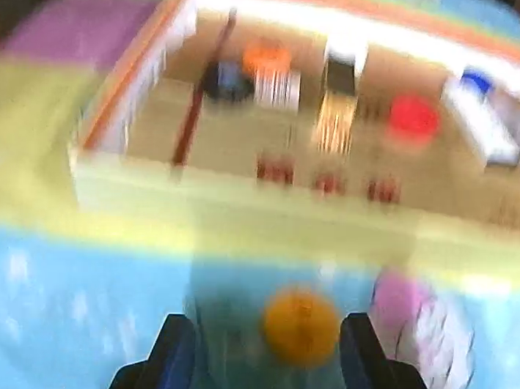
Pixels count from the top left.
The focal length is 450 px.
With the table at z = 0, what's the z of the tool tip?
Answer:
34 mm
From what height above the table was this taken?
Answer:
155 mm
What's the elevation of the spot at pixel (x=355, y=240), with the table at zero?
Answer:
17 mm
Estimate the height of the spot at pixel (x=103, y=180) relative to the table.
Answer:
24 mm
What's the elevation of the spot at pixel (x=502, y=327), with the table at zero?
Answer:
0 mm
